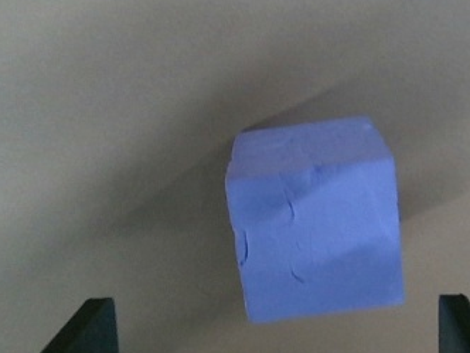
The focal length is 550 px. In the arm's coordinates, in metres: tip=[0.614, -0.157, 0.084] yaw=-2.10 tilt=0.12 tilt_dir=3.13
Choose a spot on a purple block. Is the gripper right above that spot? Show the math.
Purple block: at (309, 186)
Spot straight below the gripper: (278, 256)
Gap right in the picture ~ 0.012 m
Gap up in the picture ~ 0.025 m
Picture right, in the arm's axes = (cos(yaw), sin(yaw)) = (cos(-2.10), sin(-2.10)) = (-0.505, -0.863)
Picture up, in the arm's axes = (-sin(yaw), cos(yaw)) = (0.863, -0.505)
Move = gap right * picture right + gap up * picture up = 0.012 * (-0.505, -0.863) + 0.025 * (0.863, -0.505) = (0.016, -0.023) m
Goal = tip + move = (0.614, -0.157) + (0.016, -0.023) = (0.630, -0.180) m
Length of the move = sqrt(0.016**2 + (-0.023)**2) = 0.028 m
Lined up (within 0.02 m)? 0.028 >= 0.02, so no
